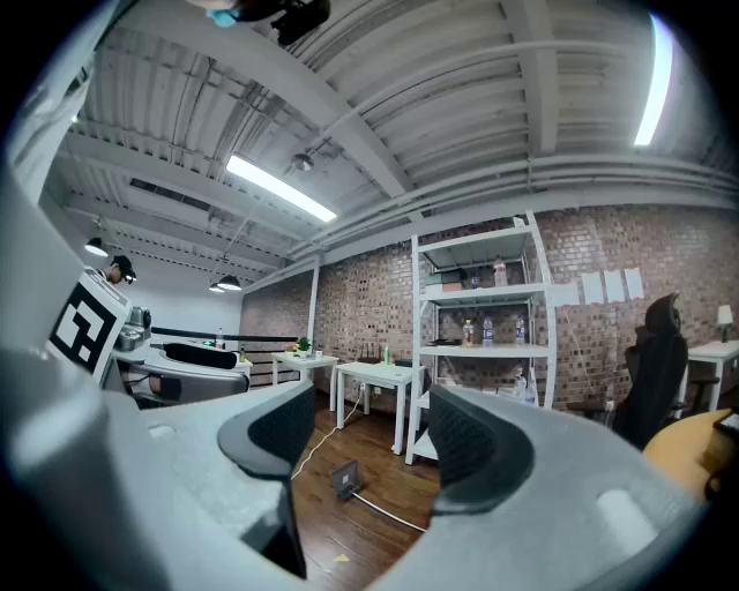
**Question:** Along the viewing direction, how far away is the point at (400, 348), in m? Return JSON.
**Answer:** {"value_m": 1.944}

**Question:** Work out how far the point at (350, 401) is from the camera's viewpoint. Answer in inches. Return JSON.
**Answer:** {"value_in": 86.1}

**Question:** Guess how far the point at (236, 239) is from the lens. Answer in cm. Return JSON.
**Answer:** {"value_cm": 277.7}

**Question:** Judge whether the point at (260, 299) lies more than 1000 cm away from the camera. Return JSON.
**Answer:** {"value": false}

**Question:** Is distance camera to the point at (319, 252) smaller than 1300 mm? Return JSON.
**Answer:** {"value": false}

